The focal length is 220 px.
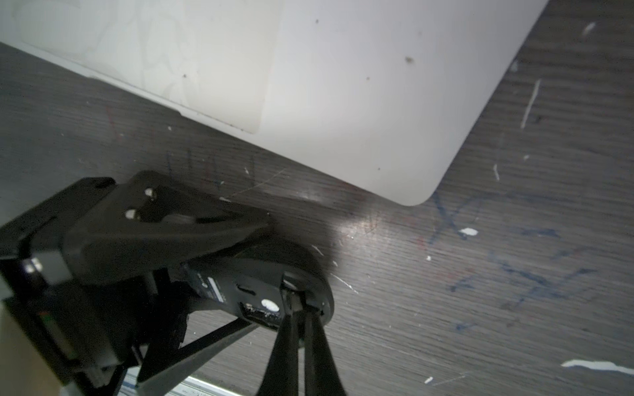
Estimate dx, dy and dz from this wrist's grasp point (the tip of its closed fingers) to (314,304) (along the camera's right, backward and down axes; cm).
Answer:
(0.4, -1.4, -0.2)

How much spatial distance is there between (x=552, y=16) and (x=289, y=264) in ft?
0.434

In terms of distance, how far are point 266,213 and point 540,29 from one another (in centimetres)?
13.5

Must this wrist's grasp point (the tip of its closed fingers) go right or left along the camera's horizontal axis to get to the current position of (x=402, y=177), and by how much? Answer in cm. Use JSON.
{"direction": "right", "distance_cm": 4.4}

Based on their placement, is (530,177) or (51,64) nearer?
(530,177)

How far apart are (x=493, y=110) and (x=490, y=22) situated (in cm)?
3.0

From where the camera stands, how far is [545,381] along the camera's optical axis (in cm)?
14.0

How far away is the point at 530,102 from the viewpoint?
88mm

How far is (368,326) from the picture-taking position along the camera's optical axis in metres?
0.153

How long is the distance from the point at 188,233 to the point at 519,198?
0.498 ft

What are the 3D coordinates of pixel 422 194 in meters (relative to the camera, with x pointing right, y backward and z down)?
(0.055, -0.103, -0.002)

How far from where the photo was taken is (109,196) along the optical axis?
97 mm

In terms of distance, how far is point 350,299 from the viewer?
14.7cm

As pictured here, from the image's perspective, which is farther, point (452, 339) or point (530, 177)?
point (452, 339)

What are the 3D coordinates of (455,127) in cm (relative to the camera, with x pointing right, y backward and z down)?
(6.2, -9.1, -2.8)

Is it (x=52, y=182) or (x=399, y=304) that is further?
(x=52, y=182)

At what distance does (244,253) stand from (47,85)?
0.500 feet

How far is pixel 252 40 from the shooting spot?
95mm

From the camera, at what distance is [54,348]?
0.092 meters

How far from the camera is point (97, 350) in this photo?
97mm

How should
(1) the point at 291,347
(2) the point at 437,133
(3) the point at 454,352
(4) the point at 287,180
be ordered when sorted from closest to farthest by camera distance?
(1) the point at 291,347 → (2) the point at 437,133 → (4) the point at 287,180 → (3) the point at 454,352

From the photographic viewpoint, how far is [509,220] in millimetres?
108

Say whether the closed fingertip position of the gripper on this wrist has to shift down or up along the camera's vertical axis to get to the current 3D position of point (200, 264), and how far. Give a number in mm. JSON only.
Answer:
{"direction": "up", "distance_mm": 19}

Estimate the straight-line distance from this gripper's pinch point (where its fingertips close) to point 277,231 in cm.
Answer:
5.6

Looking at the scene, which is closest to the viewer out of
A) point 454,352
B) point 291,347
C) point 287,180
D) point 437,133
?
point 291,347

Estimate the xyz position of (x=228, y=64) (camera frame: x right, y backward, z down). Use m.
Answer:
(-0.035, -0.101, -0.057)

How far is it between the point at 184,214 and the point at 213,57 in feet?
0.254
